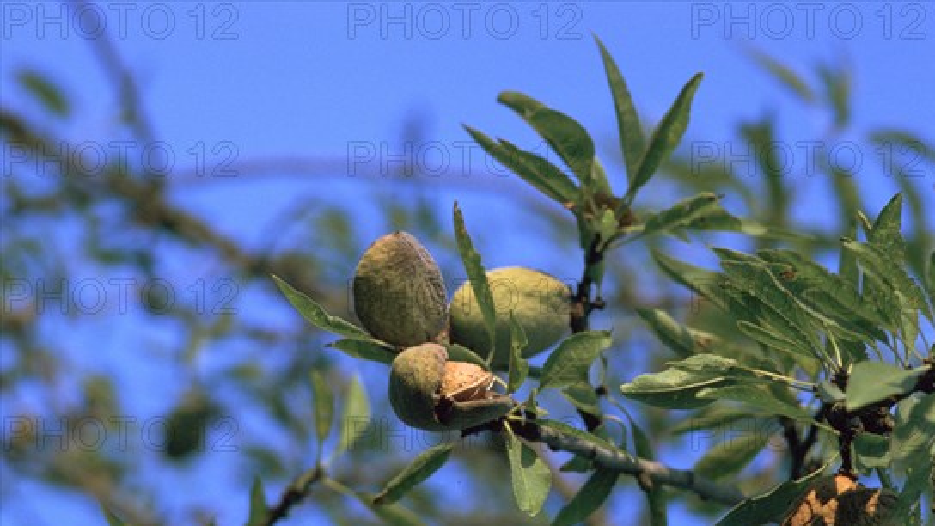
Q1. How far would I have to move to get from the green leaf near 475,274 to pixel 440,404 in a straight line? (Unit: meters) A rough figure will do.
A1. 0.04 meters

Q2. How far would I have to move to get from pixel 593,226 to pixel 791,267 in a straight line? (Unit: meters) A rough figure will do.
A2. 0.09 meters

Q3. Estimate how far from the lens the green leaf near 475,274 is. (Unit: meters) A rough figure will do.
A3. 0.50 meters

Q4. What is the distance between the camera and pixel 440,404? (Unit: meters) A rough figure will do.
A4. 0.48 meters

